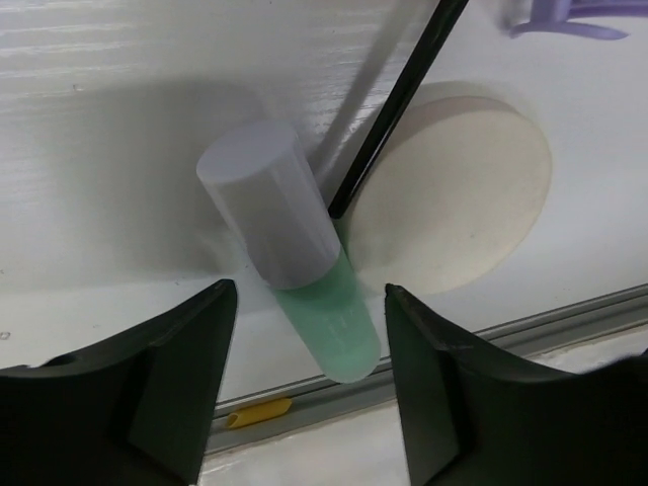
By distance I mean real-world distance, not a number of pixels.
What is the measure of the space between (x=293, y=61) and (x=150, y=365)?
0.088 m

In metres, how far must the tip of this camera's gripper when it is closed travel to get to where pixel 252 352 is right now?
0.061

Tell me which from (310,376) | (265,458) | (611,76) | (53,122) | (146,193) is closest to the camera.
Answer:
(53,122)

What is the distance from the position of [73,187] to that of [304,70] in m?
0.077

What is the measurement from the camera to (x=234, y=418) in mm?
233

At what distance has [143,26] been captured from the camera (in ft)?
0.321

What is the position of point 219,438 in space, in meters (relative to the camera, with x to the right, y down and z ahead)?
(-0.062, 0.114, 0.235)

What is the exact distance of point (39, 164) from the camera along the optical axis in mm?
111

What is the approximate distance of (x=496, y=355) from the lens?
8.1cm

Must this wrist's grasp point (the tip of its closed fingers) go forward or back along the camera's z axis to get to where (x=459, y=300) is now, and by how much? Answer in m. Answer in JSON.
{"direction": "forward", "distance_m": 0.064}

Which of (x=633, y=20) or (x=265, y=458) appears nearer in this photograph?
(x=633, y=20)

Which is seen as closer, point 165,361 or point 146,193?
point 165,361

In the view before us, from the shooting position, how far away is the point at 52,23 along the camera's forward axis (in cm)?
9.3

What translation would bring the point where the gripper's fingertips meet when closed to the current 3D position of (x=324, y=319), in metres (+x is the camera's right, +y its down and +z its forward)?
(0.006, 0.010, -0.004)

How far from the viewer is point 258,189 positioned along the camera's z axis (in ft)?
0.349

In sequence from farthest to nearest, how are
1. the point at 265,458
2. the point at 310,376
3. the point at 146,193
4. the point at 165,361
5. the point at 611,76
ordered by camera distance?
the point at 265,458
the point at 310,376
the point at 611,76
the point at 146,193
the point at 165,361

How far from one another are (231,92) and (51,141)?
51 mm

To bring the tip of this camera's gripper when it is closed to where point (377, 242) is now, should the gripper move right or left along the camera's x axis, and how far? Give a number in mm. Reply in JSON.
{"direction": "right", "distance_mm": 26}

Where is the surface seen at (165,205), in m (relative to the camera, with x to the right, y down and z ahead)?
(-0.052, -0.014, 0.130)

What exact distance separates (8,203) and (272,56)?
0.088m

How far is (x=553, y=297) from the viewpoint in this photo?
242 mm

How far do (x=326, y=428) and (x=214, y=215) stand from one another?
170mm

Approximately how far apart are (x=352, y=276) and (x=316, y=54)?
0.077 meters

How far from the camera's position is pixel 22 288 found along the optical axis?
134mm

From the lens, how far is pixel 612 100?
6.17 inches

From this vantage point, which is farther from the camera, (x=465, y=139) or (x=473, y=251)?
(x=473, y=251)

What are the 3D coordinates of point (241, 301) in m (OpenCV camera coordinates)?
(-0.035, 0.023, 0.167)
